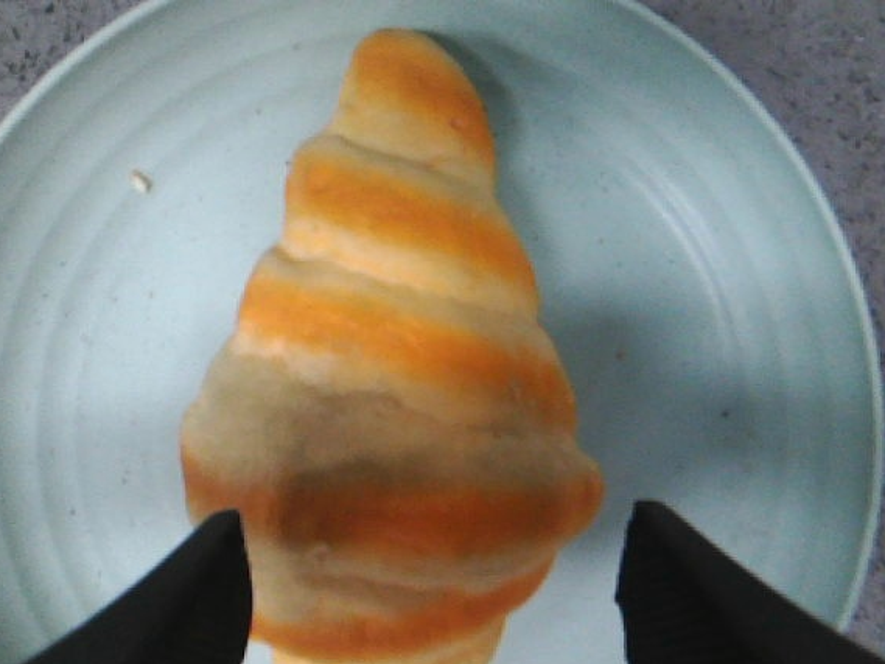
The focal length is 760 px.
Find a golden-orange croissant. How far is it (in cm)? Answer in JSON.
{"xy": [381, 419], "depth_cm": 13.3}
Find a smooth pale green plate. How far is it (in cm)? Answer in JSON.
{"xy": [706, 318], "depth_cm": 18.8}
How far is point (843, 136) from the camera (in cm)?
20.2
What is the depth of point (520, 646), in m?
0.185
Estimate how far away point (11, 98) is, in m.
0.166
